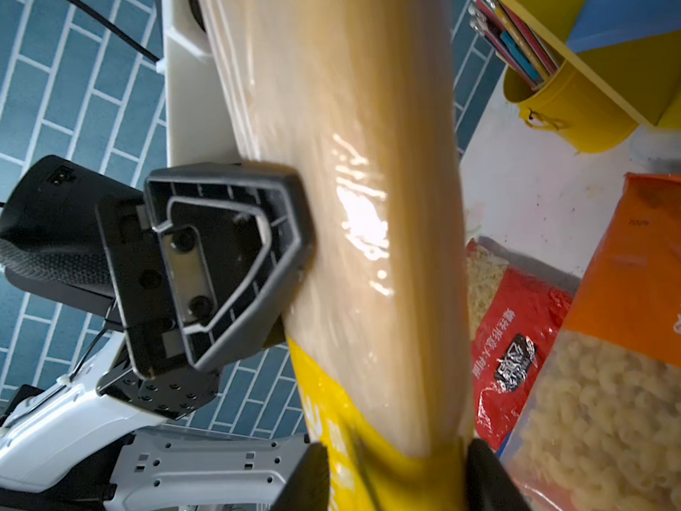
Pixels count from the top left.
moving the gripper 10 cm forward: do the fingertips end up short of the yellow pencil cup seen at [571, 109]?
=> Yes
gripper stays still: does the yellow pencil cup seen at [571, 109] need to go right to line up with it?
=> No
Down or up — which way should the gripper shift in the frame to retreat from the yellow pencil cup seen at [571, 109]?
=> Down
